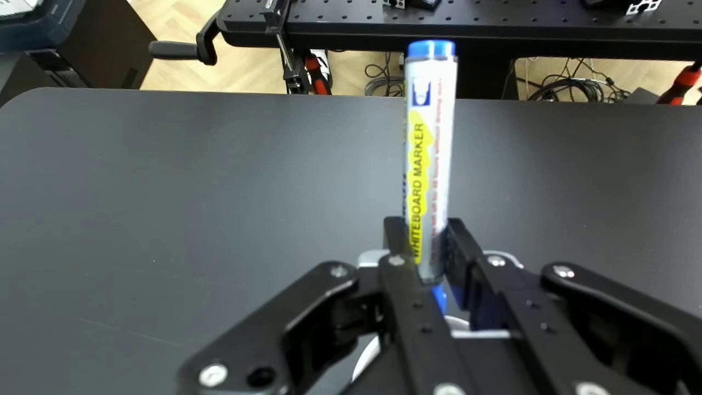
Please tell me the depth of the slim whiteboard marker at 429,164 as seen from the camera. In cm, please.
14.8 cm or so.

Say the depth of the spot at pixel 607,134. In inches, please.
About 15.7 in from the camera.

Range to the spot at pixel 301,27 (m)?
Somewhere near 0.485 m.

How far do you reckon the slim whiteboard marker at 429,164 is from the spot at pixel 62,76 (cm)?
roughly 162.8 cm

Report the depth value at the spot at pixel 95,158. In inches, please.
Estimated at 19.1 in.

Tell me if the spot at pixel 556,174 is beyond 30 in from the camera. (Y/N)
N.

